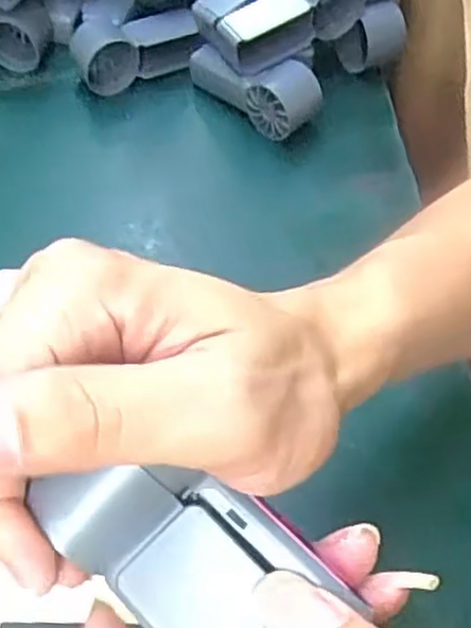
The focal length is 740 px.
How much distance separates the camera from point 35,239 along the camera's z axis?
0.442m

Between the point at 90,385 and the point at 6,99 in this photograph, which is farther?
the point at 6,99

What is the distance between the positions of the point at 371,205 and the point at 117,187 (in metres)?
0.156

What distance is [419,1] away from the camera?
518 millimetres

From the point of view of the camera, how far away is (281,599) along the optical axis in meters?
0.170

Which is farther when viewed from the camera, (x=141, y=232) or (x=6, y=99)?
(x=6, y=99)

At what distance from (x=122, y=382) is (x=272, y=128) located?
13.87 inches

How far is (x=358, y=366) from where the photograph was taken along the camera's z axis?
0.213 m

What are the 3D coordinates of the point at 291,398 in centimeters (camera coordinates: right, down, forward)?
(1.3, 2.0, 17.5)

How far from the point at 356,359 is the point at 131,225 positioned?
261mm

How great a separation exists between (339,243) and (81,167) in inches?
6.73

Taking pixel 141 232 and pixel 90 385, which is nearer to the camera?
pixel 90 385

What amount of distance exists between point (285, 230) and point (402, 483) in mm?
163

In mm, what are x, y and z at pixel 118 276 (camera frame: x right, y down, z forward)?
(-28, -9, 173)

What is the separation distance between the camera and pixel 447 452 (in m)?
0.380

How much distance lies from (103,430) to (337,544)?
0.270ft

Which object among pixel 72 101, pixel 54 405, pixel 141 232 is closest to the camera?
pixel 54 405

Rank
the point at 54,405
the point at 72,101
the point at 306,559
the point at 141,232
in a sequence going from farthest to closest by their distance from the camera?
the point at 72,101, the point at 141,232, the point at 306,559, the point at 54,405

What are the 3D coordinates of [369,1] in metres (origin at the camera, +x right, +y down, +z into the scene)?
(0.087, -0.206, 0.511)

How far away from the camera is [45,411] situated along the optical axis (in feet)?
0.489

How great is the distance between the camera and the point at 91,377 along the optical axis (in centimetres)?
15.5

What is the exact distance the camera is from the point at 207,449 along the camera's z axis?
158 millimetres

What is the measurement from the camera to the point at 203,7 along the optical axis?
49.3 centimetres
